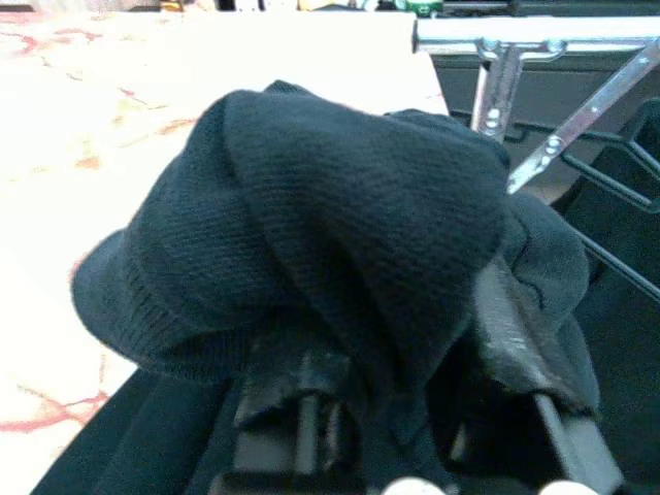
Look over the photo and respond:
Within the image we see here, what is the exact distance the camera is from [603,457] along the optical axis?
2.44 inches

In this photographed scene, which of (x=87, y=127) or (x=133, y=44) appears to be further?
(x=133, y=44)

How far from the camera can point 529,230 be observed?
99 mm

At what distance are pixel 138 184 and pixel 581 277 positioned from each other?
26.3cm

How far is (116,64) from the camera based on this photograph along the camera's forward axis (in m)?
0.46

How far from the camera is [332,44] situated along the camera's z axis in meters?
0.50

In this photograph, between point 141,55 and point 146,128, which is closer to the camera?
point 146,128

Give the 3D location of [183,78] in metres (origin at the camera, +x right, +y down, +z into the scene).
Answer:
(-0.146, -0.166, 0.421)

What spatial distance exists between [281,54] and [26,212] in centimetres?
32.6

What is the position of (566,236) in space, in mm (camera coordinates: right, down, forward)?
(59, -1, 101)

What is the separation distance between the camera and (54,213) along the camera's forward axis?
25.5 cm

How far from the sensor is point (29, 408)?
0.16 m

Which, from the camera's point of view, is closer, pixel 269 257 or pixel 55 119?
pixel 269 257

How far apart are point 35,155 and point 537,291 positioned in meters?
0.35

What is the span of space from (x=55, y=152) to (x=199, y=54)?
0.23 metres

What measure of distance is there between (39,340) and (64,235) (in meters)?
0.08

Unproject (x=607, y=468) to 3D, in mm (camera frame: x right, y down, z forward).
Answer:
(42, 34, 61)

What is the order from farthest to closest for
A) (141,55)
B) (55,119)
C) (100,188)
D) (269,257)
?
(141,55)
(55,119)
(100,188)
(269,257)

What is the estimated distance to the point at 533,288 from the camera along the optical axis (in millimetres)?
97

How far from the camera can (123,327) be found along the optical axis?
68mm

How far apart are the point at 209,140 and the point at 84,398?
148 millimetres

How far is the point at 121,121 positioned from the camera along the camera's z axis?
1.147 feet

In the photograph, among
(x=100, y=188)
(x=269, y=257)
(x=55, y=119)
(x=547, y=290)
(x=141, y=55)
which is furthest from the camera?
(x=141, y=55)
